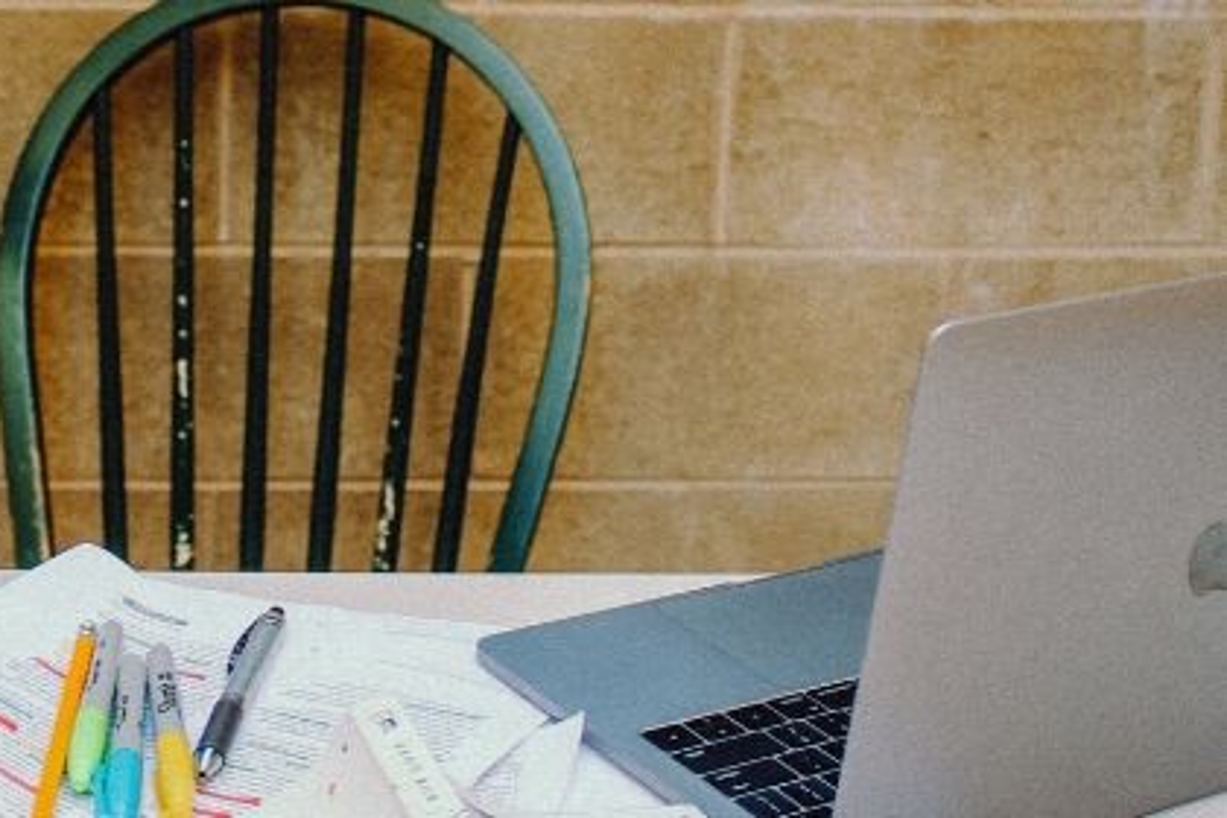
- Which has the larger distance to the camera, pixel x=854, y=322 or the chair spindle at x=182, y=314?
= pixel x=854, y=322
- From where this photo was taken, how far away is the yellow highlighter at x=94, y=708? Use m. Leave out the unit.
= 1.54
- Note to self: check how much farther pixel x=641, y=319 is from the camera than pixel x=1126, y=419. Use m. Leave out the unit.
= 1.17
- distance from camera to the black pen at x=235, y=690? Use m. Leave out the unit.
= 1.59
